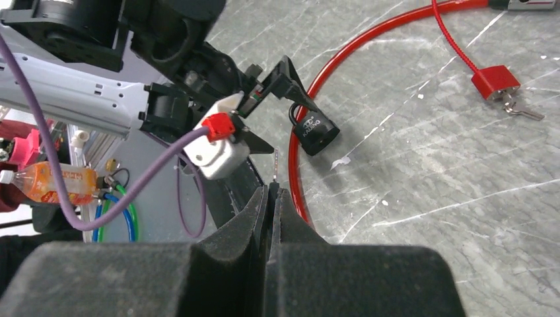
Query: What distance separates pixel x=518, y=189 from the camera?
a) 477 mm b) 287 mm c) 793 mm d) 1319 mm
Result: b) 287 mm
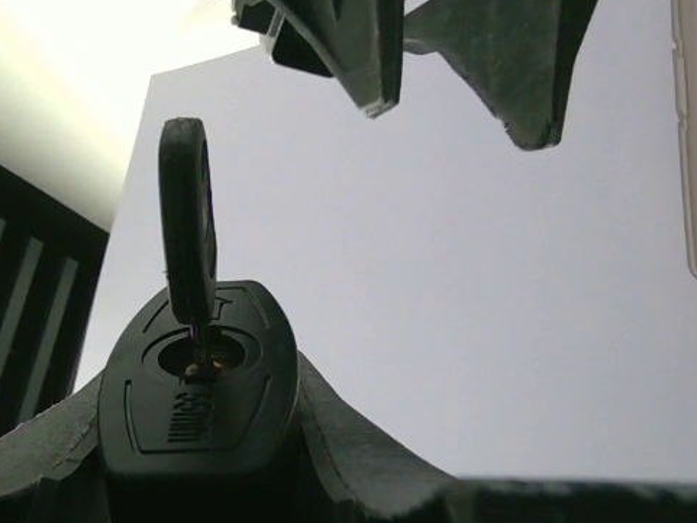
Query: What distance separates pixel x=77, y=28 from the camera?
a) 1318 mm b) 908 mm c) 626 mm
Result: a) 1318 mm
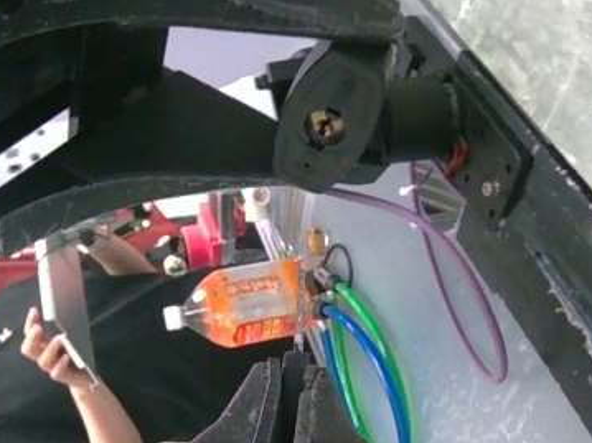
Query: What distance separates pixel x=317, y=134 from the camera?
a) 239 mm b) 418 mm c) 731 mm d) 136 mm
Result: a) 239 mm
